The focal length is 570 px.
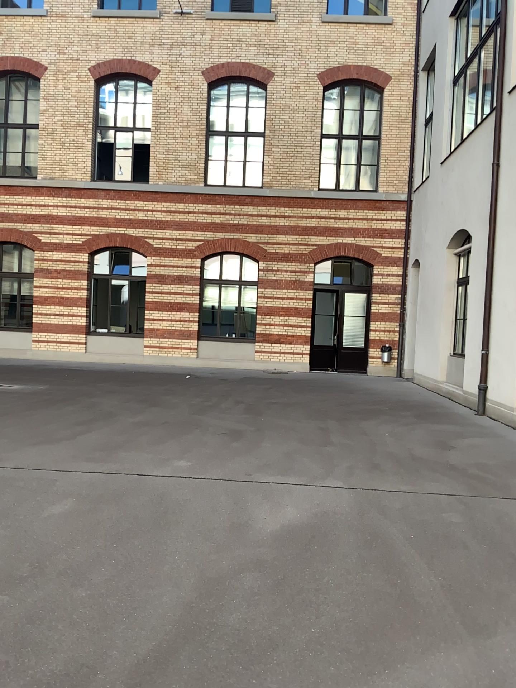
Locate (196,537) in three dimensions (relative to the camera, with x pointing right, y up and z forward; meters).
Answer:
(-0.39, -1.21, 3.56)

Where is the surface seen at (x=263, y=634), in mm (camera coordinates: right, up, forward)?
(19, -1301, 2551)

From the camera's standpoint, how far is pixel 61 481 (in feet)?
14.7

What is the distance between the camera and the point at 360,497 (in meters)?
4.50

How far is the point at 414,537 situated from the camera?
373cm

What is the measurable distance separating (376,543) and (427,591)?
627mm

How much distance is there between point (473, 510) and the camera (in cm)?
432

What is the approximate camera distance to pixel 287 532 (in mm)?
3715

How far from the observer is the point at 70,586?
289 cm

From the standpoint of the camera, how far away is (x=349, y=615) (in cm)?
273

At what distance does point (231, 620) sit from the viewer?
8.68 feet

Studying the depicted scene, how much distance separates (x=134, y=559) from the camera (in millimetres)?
3221

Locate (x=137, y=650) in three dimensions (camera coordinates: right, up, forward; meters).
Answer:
(-0.51, -1.29, 2.39)

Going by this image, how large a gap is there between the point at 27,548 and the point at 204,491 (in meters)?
1.45
